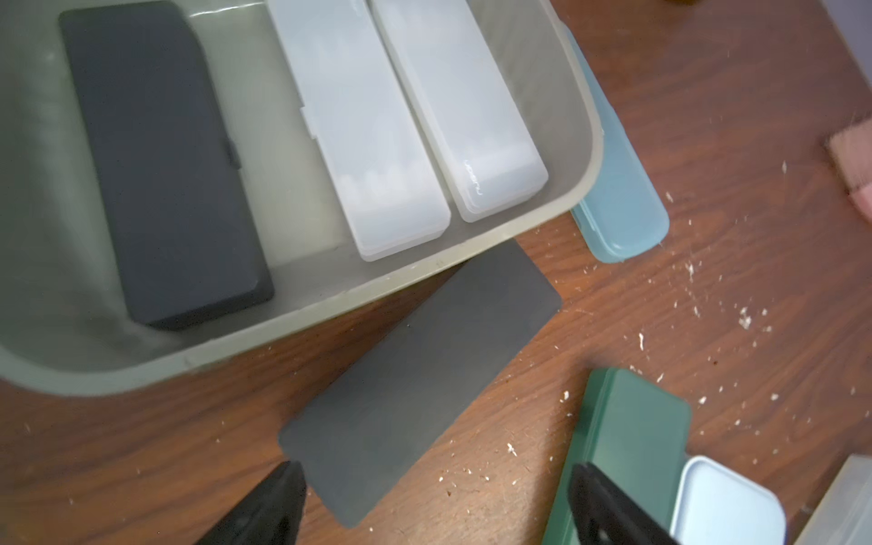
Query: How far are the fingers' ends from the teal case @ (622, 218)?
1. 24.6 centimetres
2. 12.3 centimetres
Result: 1. 24.6 centimetres
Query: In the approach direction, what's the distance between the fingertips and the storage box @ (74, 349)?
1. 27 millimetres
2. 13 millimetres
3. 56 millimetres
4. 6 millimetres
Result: 3. 56 millimetres
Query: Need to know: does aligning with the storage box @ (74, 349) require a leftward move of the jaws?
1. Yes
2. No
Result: 1. Yes
